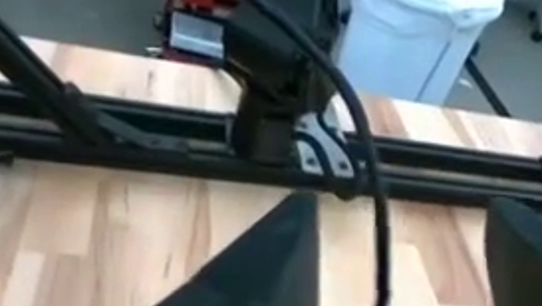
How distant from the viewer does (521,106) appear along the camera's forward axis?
261.6 centimetres

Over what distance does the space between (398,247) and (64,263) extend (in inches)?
10.30

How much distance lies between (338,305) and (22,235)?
0.226m

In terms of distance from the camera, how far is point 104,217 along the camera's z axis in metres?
0.497

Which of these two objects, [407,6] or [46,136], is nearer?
[46,136]

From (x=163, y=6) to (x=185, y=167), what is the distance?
1814 millimetres

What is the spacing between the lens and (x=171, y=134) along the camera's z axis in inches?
23.07

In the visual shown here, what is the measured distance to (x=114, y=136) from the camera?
528 mm

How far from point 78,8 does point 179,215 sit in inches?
76.03

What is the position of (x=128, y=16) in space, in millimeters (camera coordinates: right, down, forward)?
(-499, -485, 2327)

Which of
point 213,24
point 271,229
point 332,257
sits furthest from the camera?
point 213,24

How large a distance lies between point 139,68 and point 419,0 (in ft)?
3.606

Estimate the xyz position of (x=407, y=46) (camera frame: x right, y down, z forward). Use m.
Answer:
(0.372, -0.287, 1.699)

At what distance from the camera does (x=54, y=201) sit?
0.499m

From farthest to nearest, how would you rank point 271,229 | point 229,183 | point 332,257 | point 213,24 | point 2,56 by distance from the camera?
point 213,24, point 229,183, point 332,257, point 2,56, point 271,229

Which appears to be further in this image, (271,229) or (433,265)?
(433,265)

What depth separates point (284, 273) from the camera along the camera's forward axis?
2.99 inches

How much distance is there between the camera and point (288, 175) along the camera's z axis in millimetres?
566

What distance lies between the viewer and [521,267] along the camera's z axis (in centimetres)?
8.5

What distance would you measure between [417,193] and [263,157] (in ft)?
0.502

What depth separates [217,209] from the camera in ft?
1.748

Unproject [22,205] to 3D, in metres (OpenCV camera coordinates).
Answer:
(-0.176, 0.037, 0.487)
